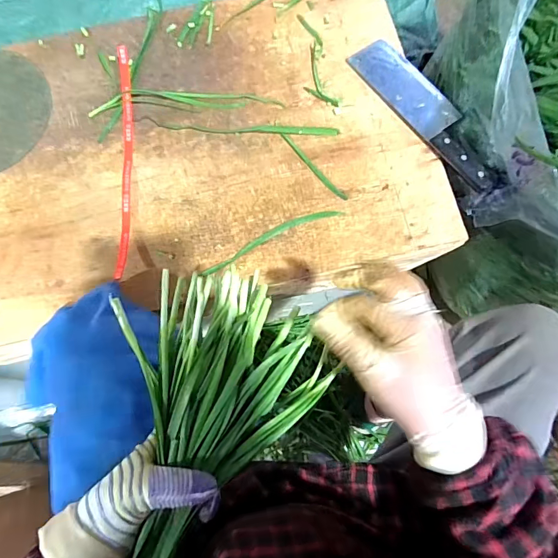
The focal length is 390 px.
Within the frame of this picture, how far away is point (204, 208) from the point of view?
534 millimetres

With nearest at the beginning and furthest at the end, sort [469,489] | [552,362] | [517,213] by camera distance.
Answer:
[469,489]
[552,362]
[517,213]

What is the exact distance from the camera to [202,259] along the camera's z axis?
0.52 m

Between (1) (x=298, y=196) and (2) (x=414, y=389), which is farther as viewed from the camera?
(1) (x=298, y=196)

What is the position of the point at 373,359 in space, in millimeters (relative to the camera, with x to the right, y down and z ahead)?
(66, 57, 273)

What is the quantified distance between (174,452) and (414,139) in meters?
0.49

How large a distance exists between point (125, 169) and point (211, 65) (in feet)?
0.66

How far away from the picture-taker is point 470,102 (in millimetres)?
554

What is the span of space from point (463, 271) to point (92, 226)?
0.58 m

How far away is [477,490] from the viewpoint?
246 millimetres

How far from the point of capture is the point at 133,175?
21.58 inches

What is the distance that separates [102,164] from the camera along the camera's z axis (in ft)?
1.82

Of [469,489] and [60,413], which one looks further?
[60,413]

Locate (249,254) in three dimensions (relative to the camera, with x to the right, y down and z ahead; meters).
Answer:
(-0.039, -0.031, 0.519)

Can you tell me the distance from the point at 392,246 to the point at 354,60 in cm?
28.2

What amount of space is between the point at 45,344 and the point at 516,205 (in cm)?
57.1

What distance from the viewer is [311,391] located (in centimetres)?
35.2

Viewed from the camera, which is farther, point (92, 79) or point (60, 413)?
point (92, 79)

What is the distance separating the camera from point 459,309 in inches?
28.62

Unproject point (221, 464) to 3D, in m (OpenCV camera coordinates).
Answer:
(-0.048, 0.156, 0.317)

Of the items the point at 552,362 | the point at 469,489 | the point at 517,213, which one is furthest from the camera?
the point at 517,213

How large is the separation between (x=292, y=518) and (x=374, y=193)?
399mm

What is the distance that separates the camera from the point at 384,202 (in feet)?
1.73
